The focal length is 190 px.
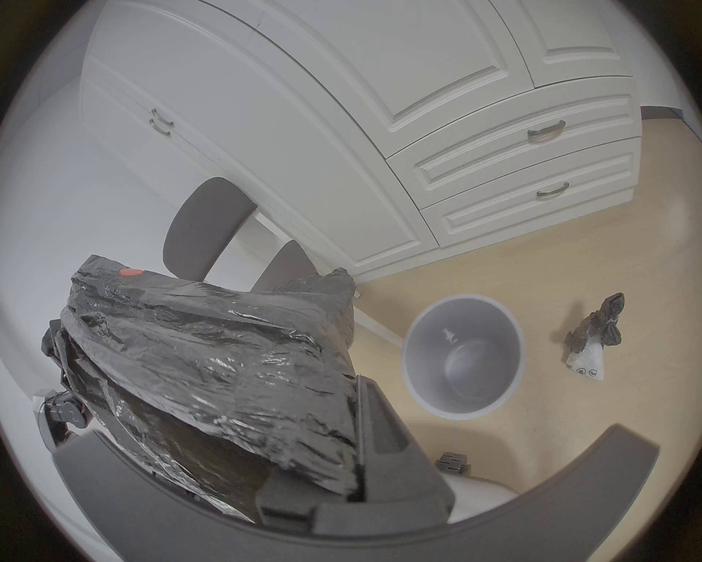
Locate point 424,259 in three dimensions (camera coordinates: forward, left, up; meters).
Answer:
(0.720, -0.293, 0.088)

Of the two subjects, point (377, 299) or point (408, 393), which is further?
point (377, 299)

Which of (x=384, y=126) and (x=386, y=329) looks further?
(x=386, y=329)

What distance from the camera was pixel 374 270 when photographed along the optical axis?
83.9 centimetres

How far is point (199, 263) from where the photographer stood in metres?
0.541

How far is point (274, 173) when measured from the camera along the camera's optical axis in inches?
19.55

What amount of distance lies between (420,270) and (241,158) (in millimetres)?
753

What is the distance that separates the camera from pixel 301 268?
1.440 ft

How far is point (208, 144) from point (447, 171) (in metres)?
0.695

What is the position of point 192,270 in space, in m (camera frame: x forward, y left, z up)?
(0.538, 0.546, 0.039)

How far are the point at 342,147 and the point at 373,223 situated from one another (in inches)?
10.29

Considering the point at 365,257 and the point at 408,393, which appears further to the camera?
the point at 365,257

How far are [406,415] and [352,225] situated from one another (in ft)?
2.082

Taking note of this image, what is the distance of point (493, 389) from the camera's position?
14.35 inches

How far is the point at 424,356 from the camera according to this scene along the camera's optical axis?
41.2cm

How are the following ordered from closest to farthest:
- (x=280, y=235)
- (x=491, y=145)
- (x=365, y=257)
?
1. (x=491, y=145)
2. (x=280, y=235)
3. (x=365, y=257)

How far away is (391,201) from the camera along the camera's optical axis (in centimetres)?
52.1

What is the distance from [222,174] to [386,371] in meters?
0.877

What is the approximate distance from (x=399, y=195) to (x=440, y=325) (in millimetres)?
365

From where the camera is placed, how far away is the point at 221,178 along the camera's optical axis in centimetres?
48.9

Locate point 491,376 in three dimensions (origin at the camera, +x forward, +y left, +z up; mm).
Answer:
(391, -367, -246)

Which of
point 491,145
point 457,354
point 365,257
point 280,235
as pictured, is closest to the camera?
point 491,145

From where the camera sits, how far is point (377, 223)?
1.983 feet
